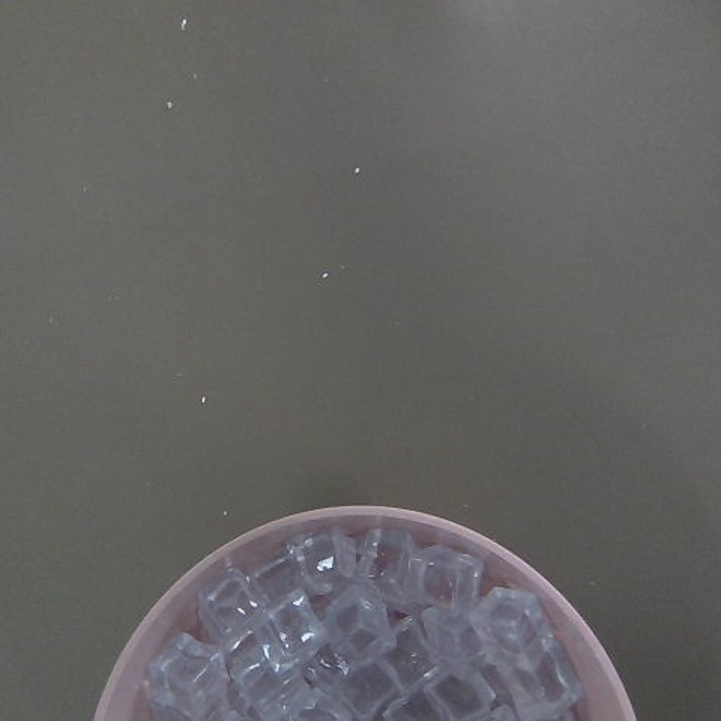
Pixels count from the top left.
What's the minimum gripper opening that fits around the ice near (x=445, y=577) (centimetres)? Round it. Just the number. 3
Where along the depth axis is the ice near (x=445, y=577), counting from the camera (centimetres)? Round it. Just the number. 28
